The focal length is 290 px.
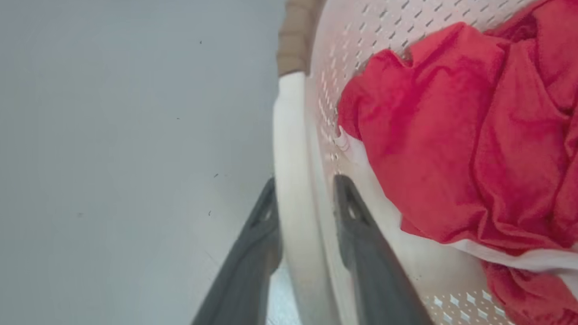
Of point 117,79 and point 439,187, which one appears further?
point 117,79

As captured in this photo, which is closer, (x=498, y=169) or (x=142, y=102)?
(x=498, y=169)

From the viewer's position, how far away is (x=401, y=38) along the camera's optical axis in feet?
0.604

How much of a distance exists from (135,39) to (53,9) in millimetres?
71

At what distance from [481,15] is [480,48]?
2.1 centimetres

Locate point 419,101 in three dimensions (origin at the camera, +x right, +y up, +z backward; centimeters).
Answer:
(9.2, 4.3, -19.8)

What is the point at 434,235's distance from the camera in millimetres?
194

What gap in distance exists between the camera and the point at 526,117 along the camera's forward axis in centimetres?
16.7

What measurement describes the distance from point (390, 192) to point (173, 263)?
17.6 centimetres

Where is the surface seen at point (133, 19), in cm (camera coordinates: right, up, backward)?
(-12.1, 11.2, -23.7)

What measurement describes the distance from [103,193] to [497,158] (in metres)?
0.288

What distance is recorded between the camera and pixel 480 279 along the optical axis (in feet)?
0.624

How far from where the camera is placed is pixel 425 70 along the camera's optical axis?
0.639 feet

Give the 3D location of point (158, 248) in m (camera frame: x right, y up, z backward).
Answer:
(-0.101, -0.067, -0.237)

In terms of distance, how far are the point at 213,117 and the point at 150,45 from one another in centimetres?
7.4

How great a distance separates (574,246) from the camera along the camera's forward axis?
150 millimetres

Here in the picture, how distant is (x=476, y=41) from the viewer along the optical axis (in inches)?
7.20

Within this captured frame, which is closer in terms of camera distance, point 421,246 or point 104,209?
point 421,246

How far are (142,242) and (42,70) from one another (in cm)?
15.7

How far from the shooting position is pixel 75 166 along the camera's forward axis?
0.787ft

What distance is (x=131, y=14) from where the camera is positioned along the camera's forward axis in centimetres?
23.7
